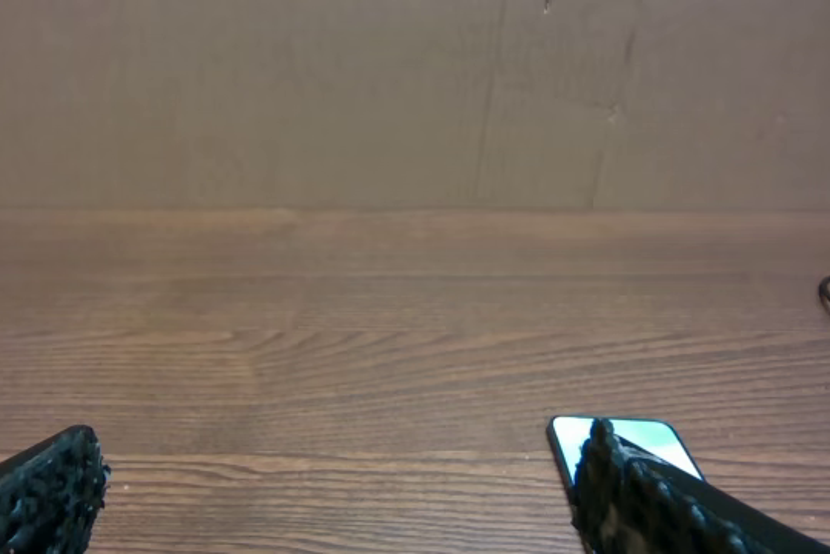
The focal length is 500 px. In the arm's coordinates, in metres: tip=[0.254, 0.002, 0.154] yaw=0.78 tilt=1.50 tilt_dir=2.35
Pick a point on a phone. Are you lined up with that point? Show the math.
Phone: at (649, 433)
Where the gripper would land, going straight down: below the picture
Offset right in the picture ≈ 0.184 m
Offset up in the picture ≈ 0.149 m
Picture right, in the arm's axes = (cos(yaw), sin(yaw)) = (cos(0.78), sin(0.78)) = (0.711, 0.703)
Picture up, in the arm's axes = (-sin(yaw), cos(yaw)) = (-0.703, 0.711)
Move = offset right · picture right + offset up · picture up = 0.184 · (0.711, 0.703) + 0.149 · (-0.703, 0.711) = (0.026, 0.235) m
Goal = tip + move = (0.254, 0.002) + (0.026, 0.235) = (0.280, 0.237) m
Length of the move = √(0.026² + 0.235²) = 0.236 m
Lined up (within 0.02 m)? 0.236 ≥ 0.02, so no
